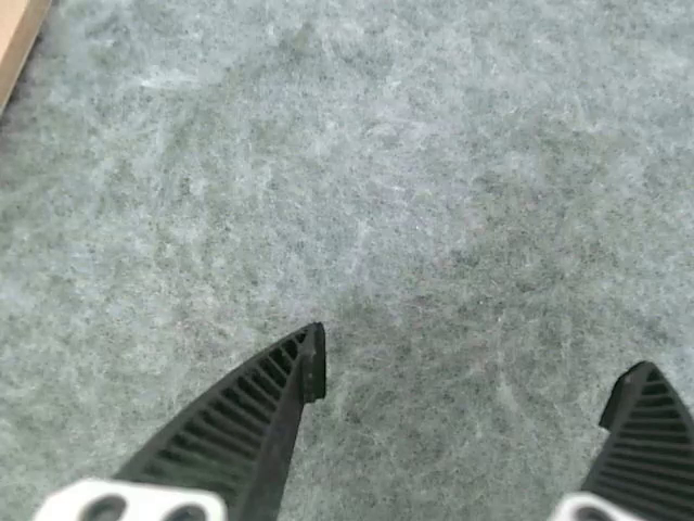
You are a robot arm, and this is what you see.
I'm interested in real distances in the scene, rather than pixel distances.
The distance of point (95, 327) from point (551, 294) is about 14.1 cm.
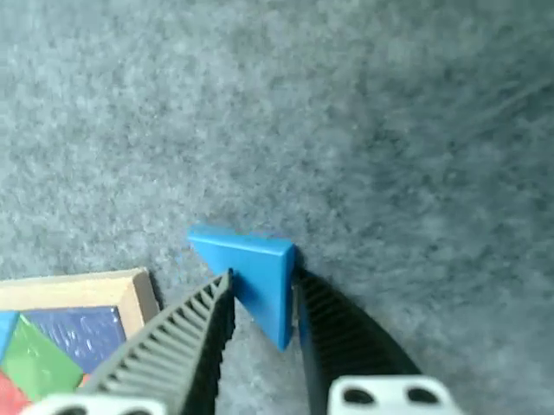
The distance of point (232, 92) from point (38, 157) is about 8.3 cm.
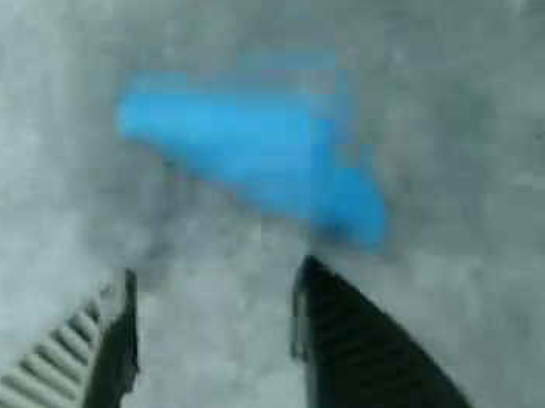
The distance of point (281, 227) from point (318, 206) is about 0.7 cm.
